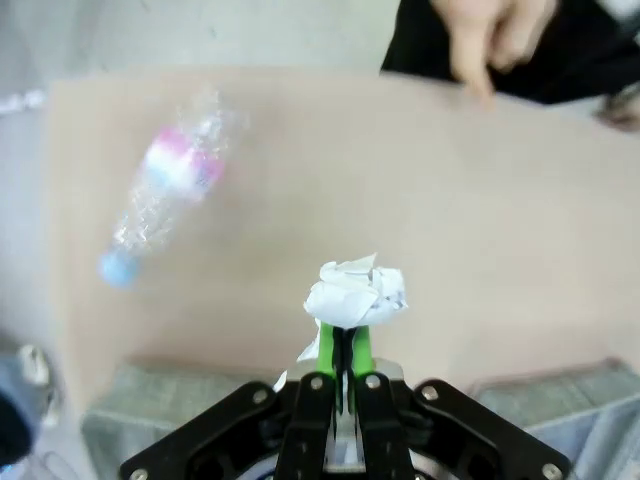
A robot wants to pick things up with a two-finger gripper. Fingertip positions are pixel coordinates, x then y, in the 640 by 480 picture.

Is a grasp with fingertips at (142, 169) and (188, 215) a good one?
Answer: Yes

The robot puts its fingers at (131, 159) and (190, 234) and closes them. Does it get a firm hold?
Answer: Yes

